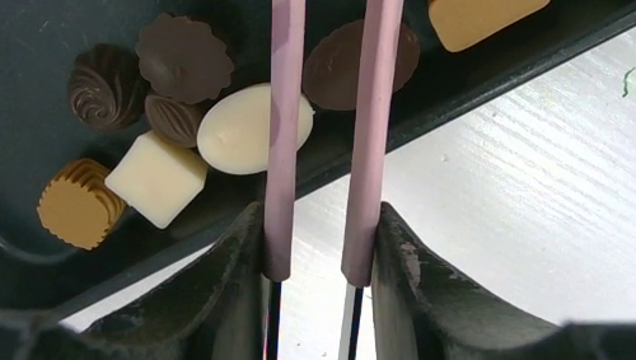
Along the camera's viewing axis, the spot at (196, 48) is 16.2 centimetres out.
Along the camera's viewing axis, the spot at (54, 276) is 23.2 centimetres out.
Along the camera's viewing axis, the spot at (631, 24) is 13.6 centimetres out.
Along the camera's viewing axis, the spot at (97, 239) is 20.4 centimetres out.
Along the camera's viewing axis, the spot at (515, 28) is 15.2 centimetres out.
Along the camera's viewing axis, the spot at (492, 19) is 14.7 centimetres out.
